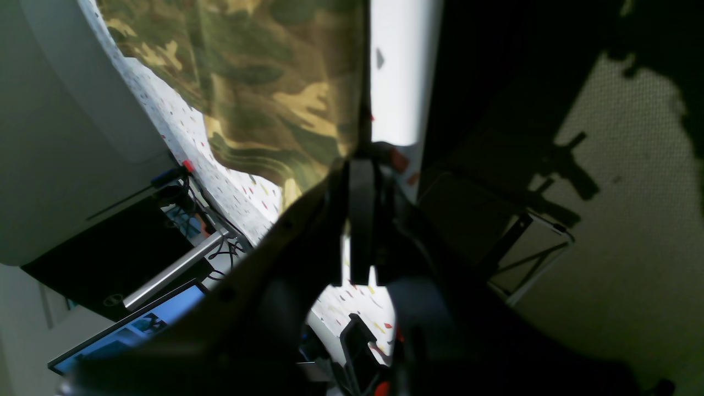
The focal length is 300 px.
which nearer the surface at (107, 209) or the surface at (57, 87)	the surface at (57, 87)
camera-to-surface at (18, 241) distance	635 mm
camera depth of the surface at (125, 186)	750 mm
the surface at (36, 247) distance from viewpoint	664 mm
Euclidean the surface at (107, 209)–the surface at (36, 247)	154 mm
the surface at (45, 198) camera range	640 mm
